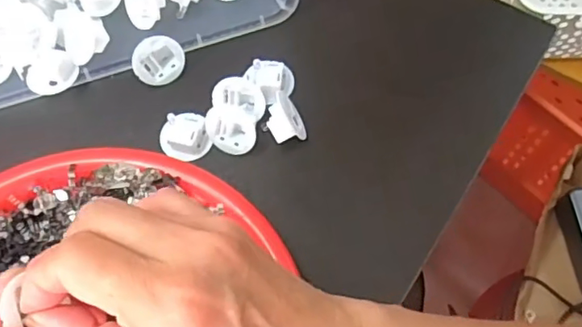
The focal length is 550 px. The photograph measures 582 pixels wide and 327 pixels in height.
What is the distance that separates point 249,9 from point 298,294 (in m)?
0.237

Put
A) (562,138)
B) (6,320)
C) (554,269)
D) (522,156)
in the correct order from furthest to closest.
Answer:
(522,156), (562,138), (554,269), (6,320)

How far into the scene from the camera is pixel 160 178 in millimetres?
315

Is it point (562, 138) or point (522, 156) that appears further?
point (522, 156)

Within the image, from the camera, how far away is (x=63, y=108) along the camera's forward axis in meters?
0.369

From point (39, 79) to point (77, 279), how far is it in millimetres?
211

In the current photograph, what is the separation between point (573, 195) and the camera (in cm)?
70.5

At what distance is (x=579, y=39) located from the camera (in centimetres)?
61.6

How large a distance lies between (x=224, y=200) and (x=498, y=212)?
1046mm

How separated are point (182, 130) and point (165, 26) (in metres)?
0.081

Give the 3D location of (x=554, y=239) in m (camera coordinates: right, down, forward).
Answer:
(0.353, 0.102, 0.741)

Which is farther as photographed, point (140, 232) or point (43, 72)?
point (43, 72)

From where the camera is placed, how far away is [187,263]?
18.6cm

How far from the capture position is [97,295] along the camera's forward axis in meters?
0.185

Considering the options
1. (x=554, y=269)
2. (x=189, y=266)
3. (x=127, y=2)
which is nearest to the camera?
(x=189, y=266)

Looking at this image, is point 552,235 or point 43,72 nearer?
point 43,72

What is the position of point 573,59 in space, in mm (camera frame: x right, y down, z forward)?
(339, -125, 664)

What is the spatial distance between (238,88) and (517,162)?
0.823m

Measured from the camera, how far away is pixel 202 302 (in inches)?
7.01

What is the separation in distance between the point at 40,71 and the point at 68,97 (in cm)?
2.4

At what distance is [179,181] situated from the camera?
313mm

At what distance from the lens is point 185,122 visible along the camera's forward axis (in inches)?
13.59

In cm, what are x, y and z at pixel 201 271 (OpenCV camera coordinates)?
(-3.0, 3.6, 18.5)
